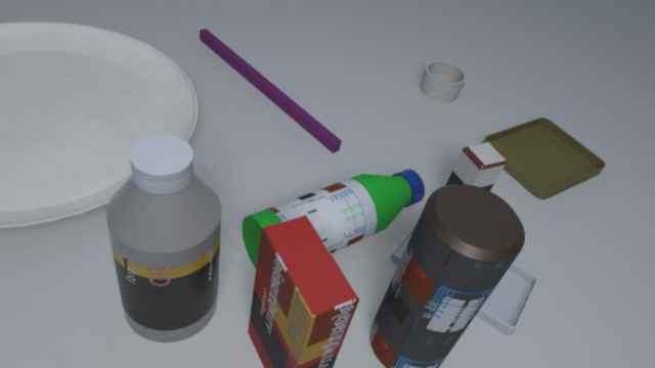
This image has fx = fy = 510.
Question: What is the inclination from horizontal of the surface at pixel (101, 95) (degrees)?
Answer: 0°.

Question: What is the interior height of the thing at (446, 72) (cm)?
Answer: 2.4 cm.

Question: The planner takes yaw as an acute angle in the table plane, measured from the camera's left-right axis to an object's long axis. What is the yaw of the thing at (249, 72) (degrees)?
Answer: 48°.

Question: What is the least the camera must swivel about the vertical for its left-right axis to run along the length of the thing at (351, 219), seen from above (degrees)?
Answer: 35°.

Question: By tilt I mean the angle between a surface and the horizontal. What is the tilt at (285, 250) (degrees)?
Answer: 0°.

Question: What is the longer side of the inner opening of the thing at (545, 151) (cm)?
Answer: 10.4 cm.

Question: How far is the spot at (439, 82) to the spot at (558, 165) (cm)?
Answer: 15.2 cm.

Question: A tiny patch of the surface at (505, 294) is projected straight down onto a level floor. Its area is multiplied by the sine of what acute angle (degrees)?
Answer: 90°.

